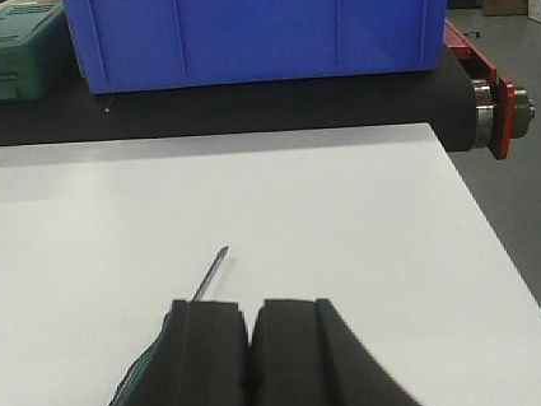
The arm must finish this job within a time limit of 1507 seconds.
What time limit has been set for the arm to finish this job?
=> The time limit is 1507 seconds.
distance from camera to the surface at column 252, row 177? Round it.
=> 25 in
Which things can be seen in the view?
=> Pointed tool, white surface, blue bin, green container, black bar, red bracket, gripper fingers
What's the depth to the shaft @ column 210, row 275? Round it.
=> 19 in
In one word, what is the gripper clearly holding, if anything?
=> Nothing
Tell me how far into the scene the surface at column 97, row 4 sits, measured from the camera. Round it.
=> 29 in
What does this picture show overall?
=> Dark gripper fingers reach over a white surface where a thin pointed tool lies, with a blue bin, a green container and a black beam-like part behind.
